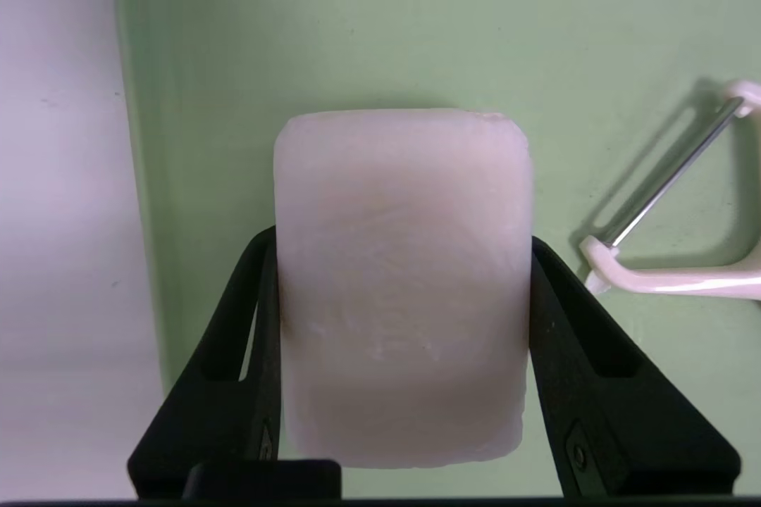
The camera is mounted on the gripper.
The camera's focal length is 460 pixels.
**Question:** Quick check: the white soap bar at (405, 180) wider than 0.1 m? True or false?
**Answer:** false

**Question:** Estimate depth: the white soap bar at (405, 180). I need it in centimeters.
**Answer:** About 10.7 cm.

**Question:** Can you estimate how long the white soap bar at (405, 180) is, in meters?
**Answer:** I'd put the white soap bar at (405, 180) at 0.089 m.

